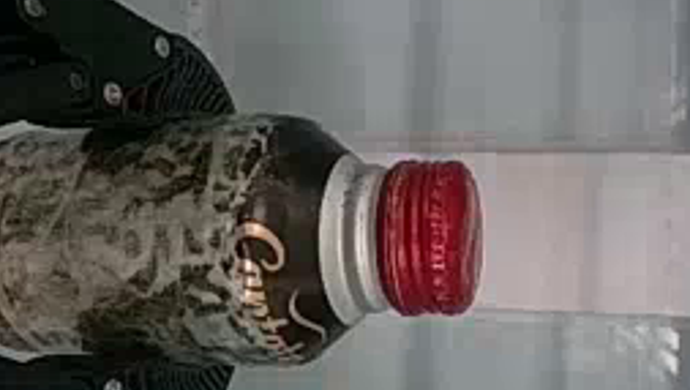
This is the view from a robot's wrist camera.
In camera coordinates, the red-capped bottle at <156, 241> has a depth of 0.132 metres.
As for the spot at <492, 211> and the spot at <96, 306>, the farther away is the spot at <492, 211>.
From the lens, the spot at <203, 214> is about 0.128 metres away.
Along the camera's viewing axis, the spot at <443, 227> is 0.121 metres out.
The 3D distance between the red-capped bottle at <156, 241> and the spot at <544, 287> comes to 0.222 metres.
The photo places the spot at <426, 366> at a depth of 0.334 metres.
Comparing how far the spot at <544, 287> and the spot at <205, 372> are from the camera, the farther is the spot at <544, 287>.
